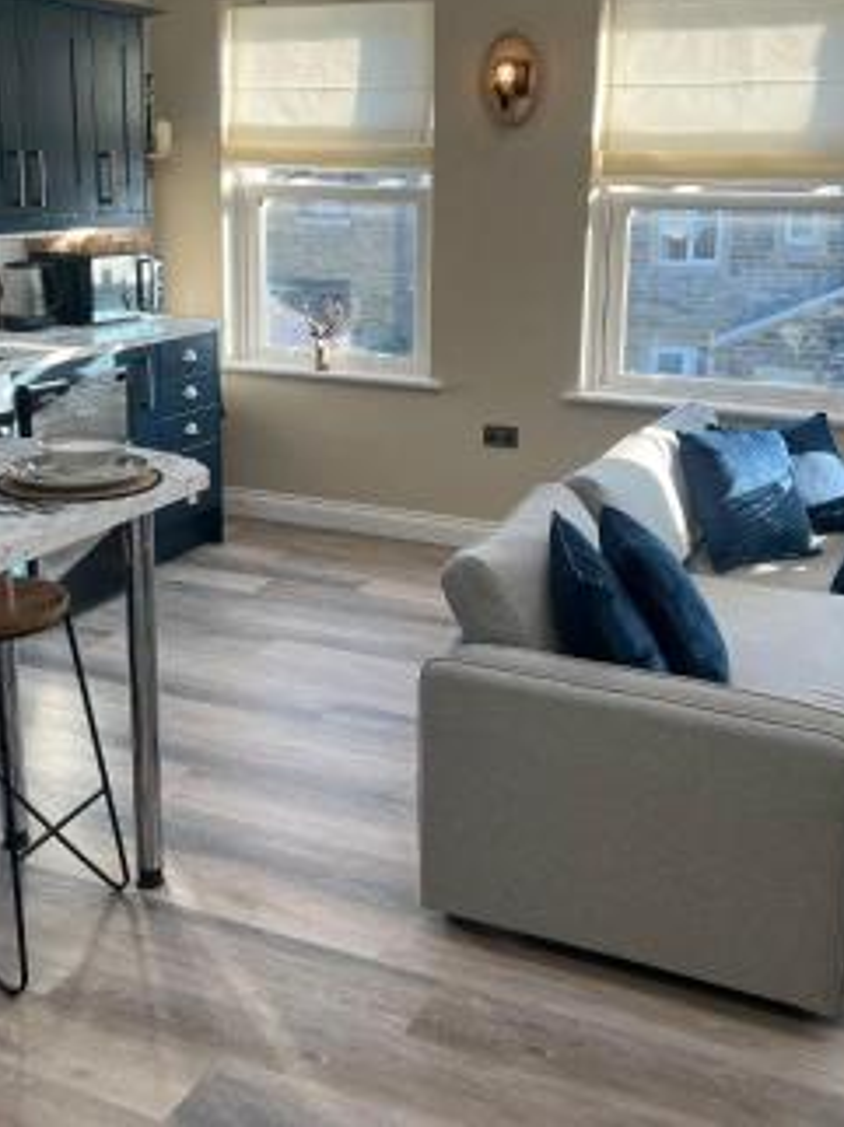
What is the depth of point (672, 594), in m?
2.78
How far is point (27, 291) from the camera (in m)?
5.00
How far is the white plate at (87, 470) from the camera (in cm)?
252.5
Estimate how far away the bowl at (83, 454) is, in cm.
256.1
